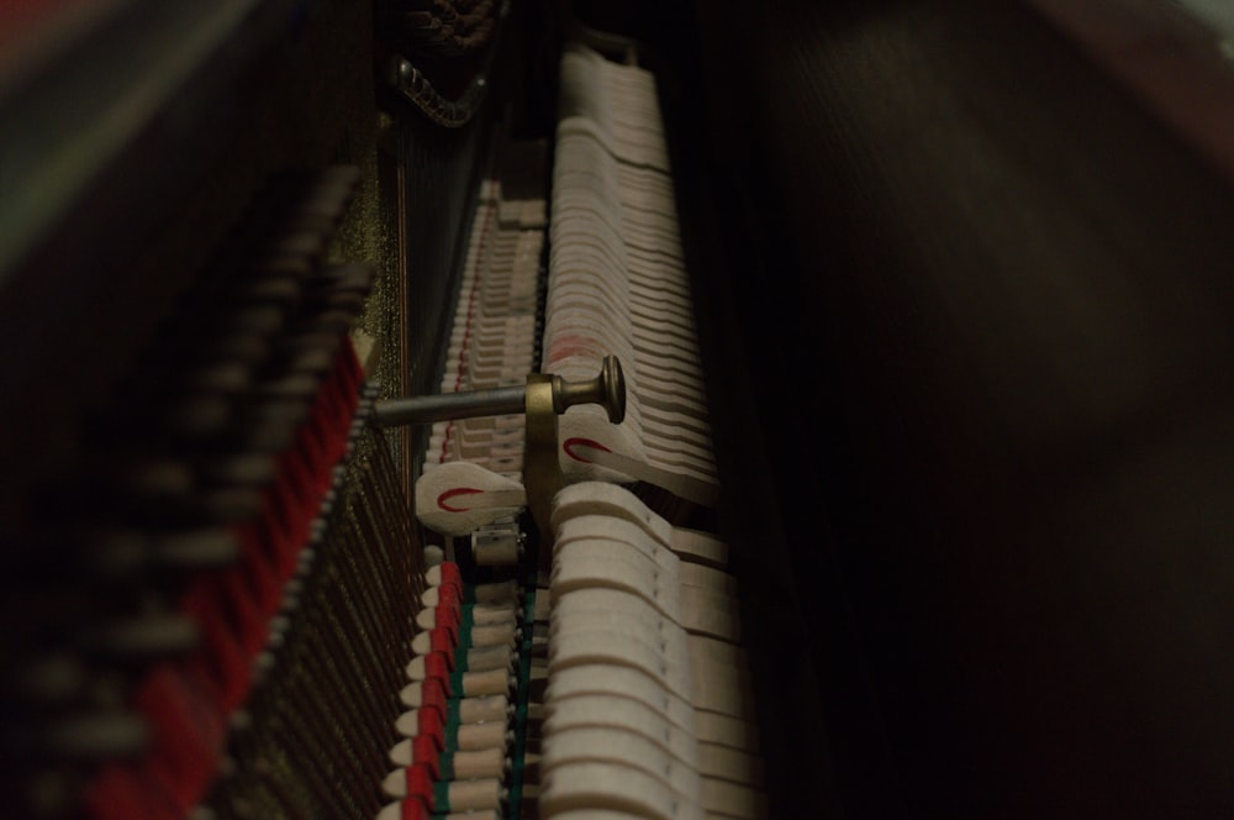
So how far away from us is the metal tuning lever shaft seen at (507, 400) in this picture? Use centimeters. 56.9 cm
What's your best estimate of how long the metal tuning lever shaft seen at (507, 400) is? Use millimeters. 120 mm
